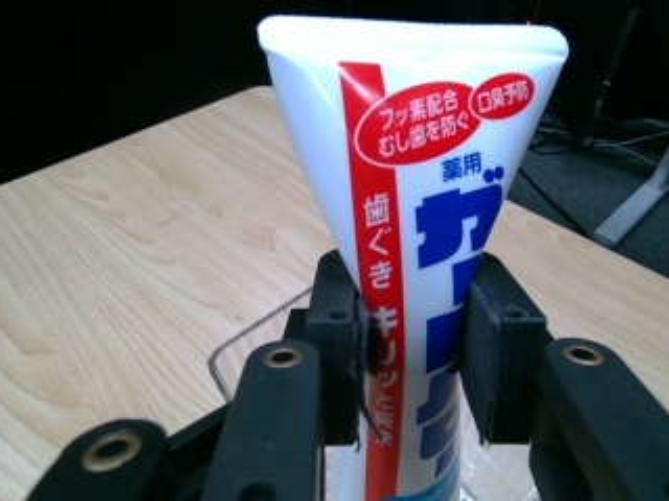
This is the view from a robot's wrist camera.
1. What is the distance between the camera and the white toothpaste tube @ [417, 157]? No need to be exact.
Approx. 7cm.
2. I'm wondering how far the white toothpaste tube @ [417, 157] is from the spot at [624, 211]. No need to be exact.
Approx. 156cm.
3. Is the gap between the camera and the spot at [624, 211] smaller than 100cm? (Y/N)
N.
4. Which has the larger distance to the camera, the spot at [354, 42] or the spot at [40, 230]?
The spot at [40, 230].
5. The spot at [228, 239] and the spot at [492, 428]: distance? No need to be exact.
Approx. 32cm.
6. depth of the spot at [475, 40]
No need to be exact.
Approx. 7cm.
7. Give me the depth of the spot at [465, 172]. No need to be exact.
Approx. 7cm.
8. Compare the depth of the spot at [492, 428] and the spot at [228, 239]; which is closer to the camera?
The spot at [492, 428].
